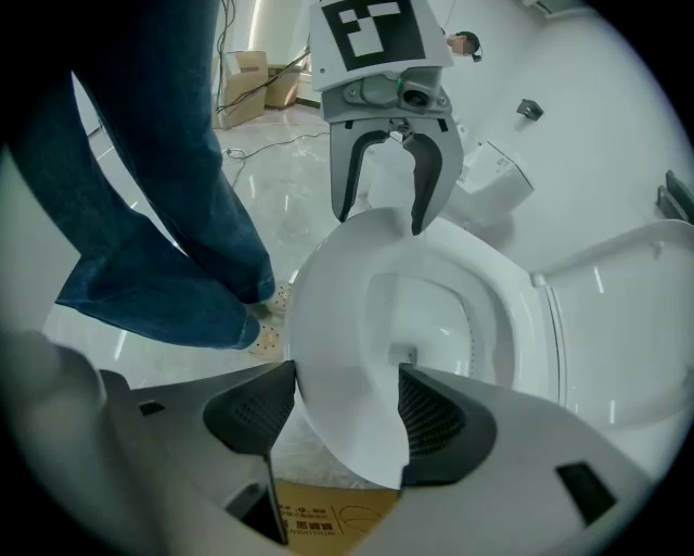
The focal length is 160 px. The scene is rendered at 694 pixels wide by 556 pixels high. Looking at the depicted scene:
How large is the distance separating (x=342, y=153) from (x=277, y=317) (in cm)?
48.0

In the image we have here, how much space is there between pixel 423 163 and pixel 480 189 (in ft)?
2.157

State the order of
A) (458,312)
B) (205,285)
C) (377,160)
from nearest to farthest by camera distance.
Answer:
1. (205,285)
2. (458,312)
3. (377,160)

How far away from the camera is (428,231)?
0.191 metres

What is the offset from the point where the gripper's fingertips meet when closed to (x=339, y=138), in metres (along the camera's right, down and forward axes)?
(0.002, -0.171, 0.003)

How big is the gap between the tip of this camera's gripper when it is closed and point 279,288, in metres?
0.432

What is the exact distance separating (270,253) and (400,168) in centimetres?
64.1

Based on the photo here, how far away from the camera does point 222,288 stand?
0.305m

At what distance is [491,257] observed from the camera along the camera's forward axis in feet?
0.714

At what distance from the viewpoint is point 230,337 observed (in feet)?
1.032

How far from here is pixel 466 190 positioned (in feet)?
1.719

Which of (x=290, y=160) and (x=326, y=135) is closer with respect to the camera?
(x=290, y=160)

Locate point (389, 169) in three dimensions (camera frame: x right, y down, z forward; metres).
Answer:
(0.196, -0.500, 0.638)

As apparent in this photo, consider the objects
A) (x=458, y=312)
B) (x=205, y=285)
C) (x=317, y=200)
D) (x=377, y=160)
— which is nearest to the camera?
(x=205, y=285)

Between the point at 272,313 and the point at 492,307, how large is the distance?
22.51 inches

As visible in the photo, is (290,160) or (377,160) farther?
(290,160)

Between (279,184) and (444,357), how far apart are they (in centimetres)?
99.1

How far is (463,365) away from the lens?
31.1 cm

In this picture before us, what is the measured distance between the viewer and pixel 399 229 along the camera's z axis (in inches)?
6.87

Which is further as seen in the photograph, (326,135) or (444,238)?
(326,135)

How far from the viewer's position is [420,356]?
391 mm

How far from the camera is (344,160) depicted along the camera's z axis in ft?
0.402

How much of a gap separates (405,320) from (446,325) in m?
0.102

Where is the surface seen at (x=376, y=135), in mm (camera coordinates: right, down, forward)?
(24, -116, 103)

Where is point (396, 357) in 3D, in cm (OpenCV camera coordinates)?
(13.6, 20.8, 41.0)

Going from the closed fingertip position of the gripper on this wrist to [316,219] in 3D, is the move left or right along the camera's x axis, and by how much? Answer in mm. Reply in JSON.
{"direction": "left", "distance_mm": 129}

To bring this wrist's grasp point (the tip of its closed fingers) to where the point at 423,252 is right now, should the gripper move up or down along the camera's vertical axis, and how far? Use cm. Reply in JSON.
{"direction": "up", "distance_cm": 9.2}
